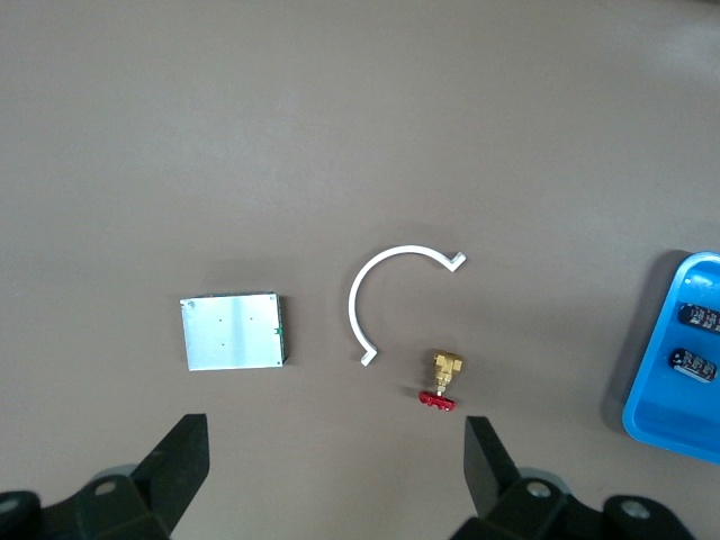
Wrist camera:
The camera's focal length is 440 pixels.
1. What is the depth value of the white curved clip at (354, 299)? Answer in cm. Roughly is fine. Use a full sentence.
From the lens, the white curved clip at (354, 299) is about 60 centimetres away.
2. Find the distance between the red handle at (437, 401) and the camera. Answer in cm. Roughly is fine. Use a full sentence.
The red handle at (437, 401) is at a depth of 57 centimetres.
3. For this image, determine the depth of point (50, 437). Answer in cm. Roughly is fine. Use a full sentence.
Looking through the camera, point (50, 437) is about 65 centimetres away.
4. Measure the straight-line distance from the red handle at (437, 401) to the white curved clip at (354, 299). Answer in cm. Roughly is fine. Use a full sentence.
The vector from the red handle at (437, 401) to the white curved clip at (354, 299) has a length of 17 centimetres.
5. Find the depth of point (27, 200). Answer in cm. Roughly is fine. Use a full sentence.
Point (27, 200) sits 61 centimetres from the camera.
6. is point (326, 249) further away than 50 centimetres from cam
yes
